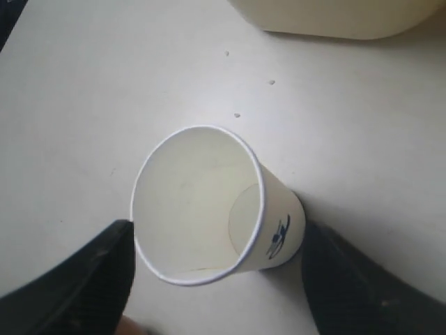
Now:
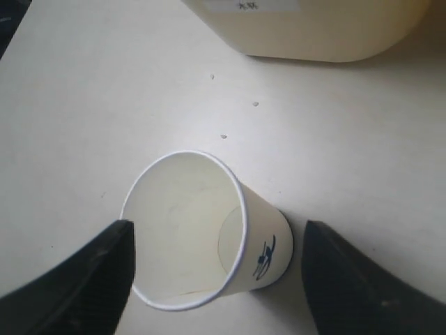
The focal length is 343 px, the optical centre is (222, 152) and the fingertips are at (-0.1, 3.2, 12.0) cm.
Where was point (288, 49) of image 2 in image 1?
[309, 26]
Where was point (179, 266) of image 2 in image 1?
[189, 243]
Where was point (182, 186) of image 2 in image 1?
[195, 162]
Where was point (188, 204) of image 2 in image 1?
[201, 181]
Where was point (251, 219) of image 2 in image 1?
[268, 199]
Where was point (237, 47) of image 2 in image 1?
[254, 22]
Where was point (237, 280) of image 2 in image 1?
[249, 260]
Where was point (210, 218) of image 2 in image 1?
[223, 197]
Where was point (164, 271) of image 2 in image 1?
[174, 246]
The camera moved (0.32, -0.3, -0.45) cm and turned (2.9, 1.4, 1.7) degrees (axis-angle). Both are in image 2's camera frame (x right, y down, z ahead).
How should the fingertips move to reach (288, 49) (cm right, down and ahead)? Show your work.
Match in image 1: (309, 26)
Lens distortion: small
Corrected for the turn = (309, 26) rotated by (-2.9, -1.4, -1.7) degrees = (295, 44)
Shift in x = 295 - 288 = 7 px, too small to triangulate
Estimated depth ≈ 24.1 cm
Right of the camera = (x - centre x) · depth / focal length = (288 - 222) · 24.1 / 343 = 4.6 cm
Down from the camera = (y - centre y) · depth / focal length = (49 - 152) · 24.1 / 343 = -7.2 cm
Offset = (right, down, depth) - fingertips = (4.6, -7.2, 24.1) - (-0.1, 3.2, 12.0) = (4.7, -10.4, 12.1) cm
If I closed now, would that point be between the fingertips? no
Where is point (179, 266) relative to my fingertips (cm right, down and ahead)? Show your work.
Match in image 1: (189, 243)
Lens distortion: small
Corrected for the turn = (189, 243) rotated by (-2.9, -1.4, -1.7) degrees = (183, 263)
Shift in x = 183 - 179 = 4 px, too small to triangulate
Estimated depth ≈ 19.2 cm
Right of the camera = (x - centre x) · depth / focal length = (179 - 222) · 19.2 / 343 = -2.4 cm
Down from the camera = (y - centre y) · depth / focal length = (266 - 152) · 19.2 / 343 = 6.4 cm
Offset = (right, down, depth) - fingertips = (-2.4, 6.4, 19.2) - (-0.1, 3.2, 12.0) = (-2.3, 3.2, 7.2) cm
If I closed now, would that point be between the fingertips? no
